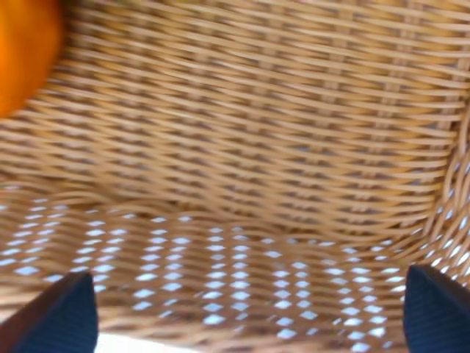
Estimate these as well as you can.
**Question:** depth from camera for the brown basket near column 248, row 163
**Answer:** 0.207 metres

